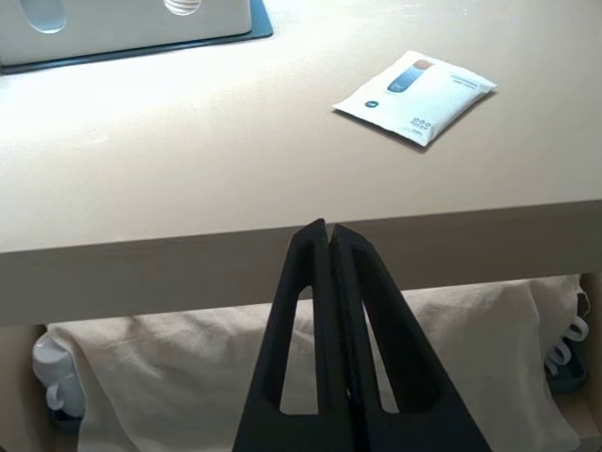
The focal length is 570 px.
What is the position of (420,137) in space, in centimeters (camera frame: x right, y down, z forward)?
(10.1, -7.4, 49.3)

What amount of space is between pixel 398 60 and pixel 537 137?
6.42 inches

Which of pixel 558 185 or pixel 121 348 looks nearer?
pixel 558 185

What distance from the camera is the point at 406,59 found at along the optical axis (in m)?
0.586

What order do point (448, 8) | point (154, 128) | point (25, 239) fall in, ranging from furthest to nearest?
point (448, 8)
point (154, 128)
point (25, 239)

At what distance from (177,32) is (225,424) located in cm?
52.7

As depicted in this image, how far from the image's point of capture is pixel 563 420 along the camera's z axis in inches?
31.84

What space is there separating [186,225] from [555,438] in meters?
0.658

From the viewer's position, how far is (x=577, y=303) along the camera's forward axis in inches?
30.66

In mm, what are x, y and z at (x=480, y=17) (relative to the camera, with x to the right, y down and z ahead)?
(198, -230, 654)

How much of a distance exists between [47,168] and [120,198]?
0.278 feet

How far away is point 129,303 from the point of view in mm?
479

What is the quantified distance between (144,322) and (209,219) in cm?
36.4

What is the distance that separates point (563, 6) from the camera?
0.667m

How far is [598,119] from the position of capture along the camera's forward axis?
20.25 inches

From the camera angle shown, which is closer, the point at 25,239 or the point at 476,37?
the point at 25,239

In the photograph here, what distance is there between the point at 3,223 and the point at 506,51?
1.660ft

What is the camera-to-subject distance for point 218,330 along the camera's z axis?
2.464ft

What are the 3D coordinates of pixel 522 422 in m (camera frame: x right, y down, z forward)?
(0.310, 0.277, 0.787)

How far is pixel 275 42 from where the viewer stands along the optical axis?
63.1 cm

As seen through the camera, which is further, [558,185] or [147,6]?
[147,6]

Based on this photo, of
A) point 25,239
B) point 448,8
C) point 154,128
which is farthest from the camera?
point 448,8

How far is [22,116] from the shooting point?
0.548m
